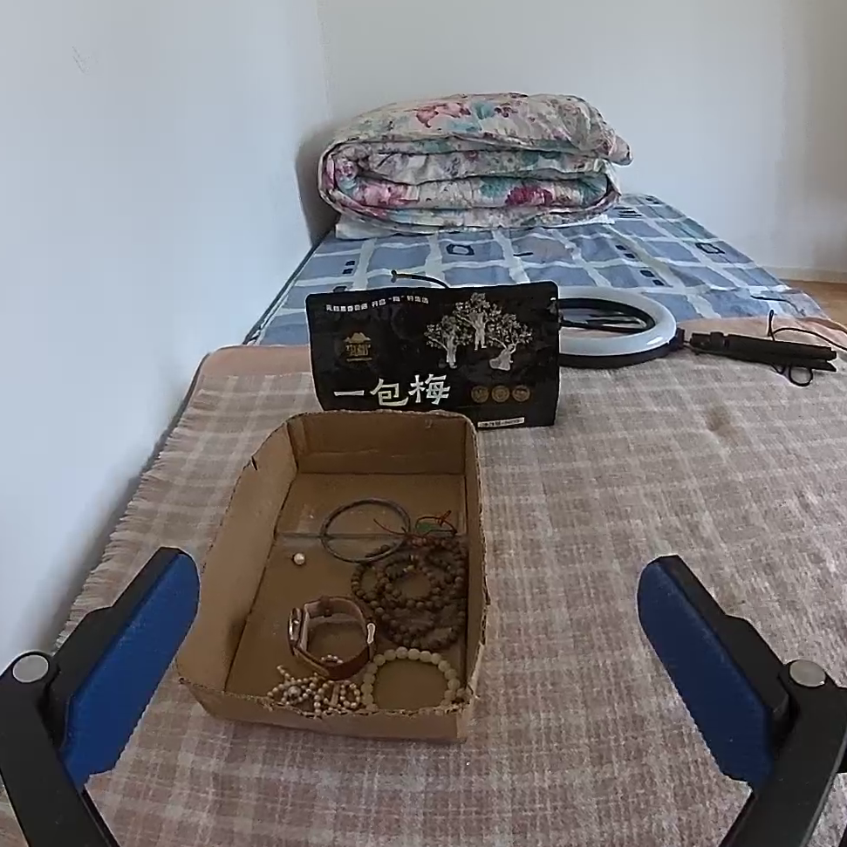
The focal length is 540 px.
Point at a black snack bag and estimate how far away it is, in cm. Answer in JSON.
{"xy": [434, 354], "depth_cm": 50.8}
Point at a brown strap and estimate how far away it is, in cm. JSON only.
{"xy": [326, 633], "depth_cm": 33.9}
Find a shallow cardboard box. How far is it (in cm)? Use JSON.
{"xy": [386, 433], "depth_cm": 46.2}
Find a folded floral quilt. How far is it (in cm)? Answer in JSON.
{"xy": [470, 162], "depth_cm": 116.1}
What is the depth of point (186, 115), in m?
0.611
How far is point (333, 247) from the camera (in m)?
1.226
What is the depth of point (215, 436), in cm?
56.1
